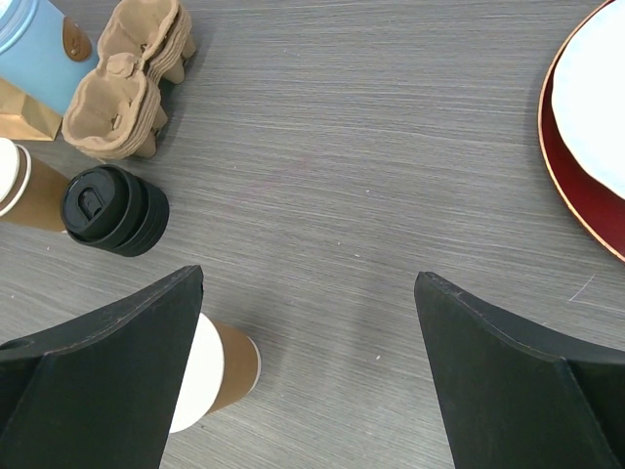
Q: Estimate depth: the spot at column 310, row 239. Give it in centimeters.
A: 37.1 centimetres
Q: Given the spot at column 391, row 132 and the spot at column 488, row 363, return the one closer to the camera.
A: The spot at column 488, row 363
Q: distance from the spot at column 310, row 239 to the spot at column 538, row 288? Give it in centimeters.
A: 19.8 centimetres
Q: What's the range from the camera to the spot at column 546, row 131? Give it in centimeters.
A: 30.7 centimetres
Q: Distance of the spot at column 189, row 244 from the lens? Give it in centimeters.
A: 41.3 centimetres
